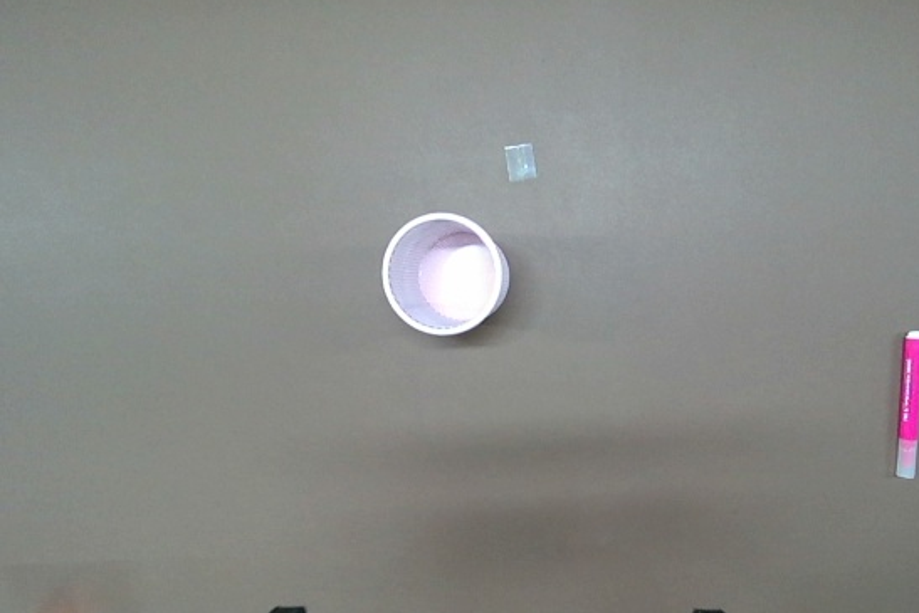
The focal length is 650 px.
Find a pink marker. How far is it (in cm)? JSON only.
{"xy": [913, 371], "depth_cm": 57.0}
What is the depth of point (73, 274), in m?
0.587
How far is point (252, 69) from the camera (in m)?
0.556
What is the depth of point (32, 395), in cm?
60.6
